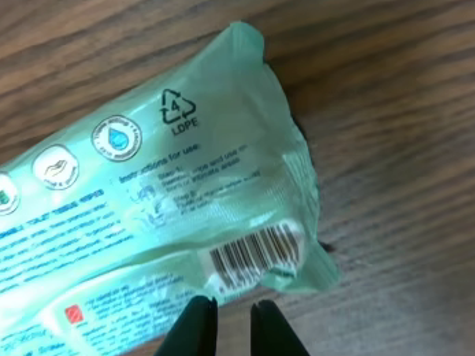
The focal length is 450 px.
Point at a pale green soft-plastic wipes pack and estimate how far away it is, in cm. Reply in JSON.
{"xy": [151, 212], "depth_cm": 11.9}
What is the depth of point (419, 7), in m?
0.116
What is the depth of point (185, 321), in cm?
8.0
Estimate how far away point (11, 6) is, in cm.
12.8
